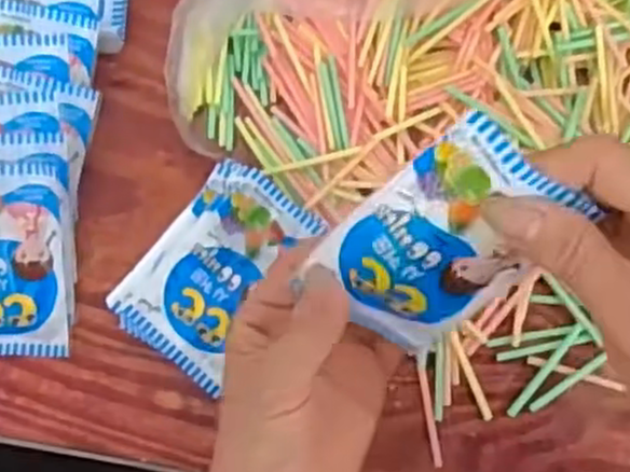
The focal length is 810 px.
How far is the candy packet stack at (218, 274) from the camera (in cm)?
43.5
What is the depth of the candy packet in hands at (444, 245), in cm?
30.0
